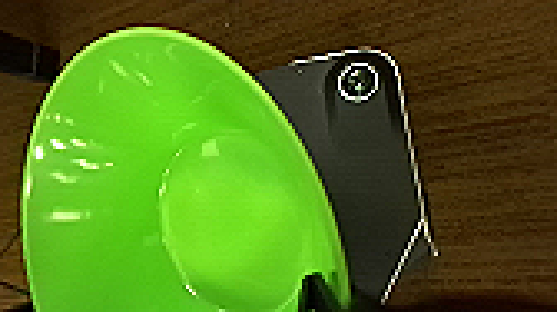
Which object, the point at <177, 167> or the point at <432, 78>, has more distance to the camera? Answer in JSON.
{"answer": "point at <432, 78>"}
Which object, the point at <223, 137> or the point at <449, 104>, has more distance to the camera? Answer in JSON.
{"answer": "point at <449, 104>"}
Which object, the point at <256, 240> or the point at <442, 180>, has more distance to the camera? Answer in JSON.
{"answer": "point at <442, 180>"}
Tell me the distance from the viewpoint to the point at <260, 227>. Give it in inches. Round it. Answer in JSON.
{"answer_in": 6}
